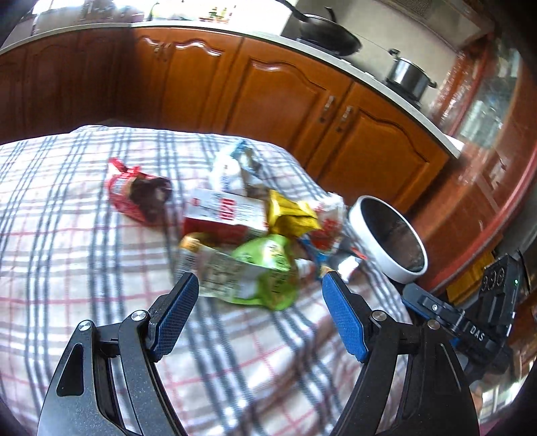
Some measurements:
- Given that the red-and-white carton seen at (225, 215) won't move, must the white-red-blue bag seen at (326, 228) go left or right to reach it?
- left
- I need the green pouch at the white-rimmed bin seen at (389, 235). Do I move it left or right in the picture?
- right
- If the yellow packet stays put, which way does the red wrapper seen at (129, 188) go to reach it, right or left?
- right
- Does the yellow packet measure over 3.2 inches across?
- no
